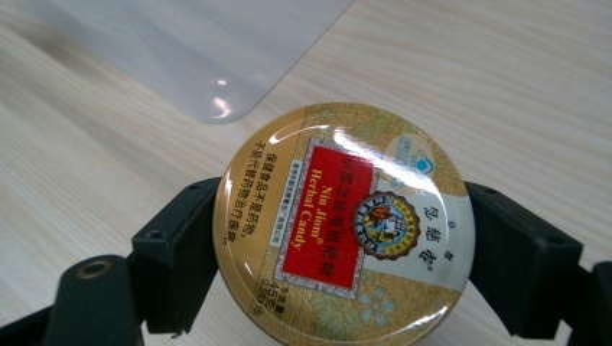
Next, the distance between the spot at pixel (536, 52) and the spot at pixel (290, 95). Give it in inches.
6.9 in.

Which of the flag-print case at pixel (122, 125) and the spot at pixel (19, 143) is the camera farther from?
Not in view.

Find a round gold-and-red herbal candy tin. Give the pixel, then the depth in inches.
(344, 222), 2.7 in

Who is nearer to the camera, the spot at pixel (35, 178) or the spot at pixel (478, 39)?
The spot at pixel (35, 178).

